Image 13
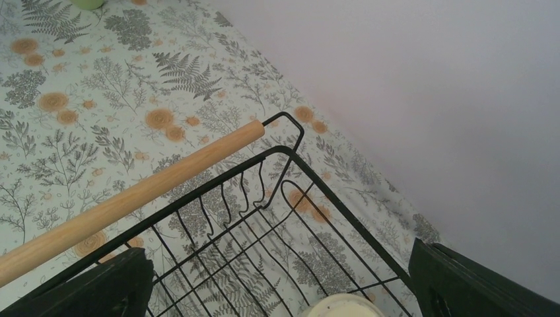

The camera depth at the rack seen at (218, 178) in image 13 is 298 millimeters.
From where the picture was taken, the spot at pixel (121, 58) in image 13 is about 541 millimeters away.
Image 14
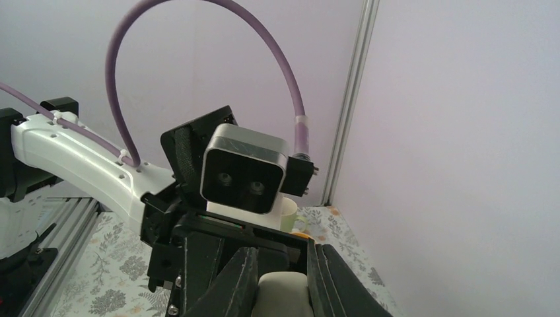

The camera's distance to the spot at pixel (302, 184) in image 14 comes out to 162 millimeters.
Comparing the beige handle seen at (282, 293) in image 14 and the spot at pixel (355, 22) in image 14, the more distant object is the spot at pixel (355, 22) in image 14.
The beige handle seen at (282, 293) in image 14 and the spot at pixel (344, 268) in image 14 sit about 28 millimeters from each other.
